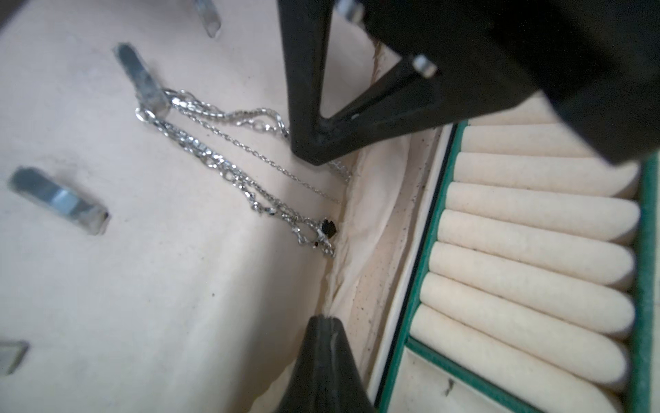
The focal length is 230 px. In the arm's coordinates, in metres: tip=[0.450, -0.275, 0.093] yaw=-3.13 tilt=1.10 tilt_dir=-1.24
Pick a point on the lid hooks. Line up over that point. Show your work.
Lid hooks: at (58, 200)
Going straight down, the gripper lands at: (351, 334)
Gap right in the picture ≈ -0.050 m
Gap up in the picture ≈ 0.032 m
Picture right, in the arm's axes = (cos(yaw), sin(yaw)) = (cos(-3.13), sin(-3.13)) = (-1.000, -0.012)
Picture up, in the arm's axes = (-sin(yaw), cos(yaw)) = (0.012, -1.000)
Move = gap right × picture right + gap up × picture up = -0.050 × (-1.000, -0.012) + 0.032 × (0.012, -1.000) = (0.050, -0.031) m
New position = tip + move = (0.450, -0.275) + (0.050, -0.031) = (0.500, -0.306) m
Length of the move = √(0.050² + (-0.031)²) = 0.059 m
Lined up before the move (within 0.02 m)? 0.059 ≥ 0.02, so no
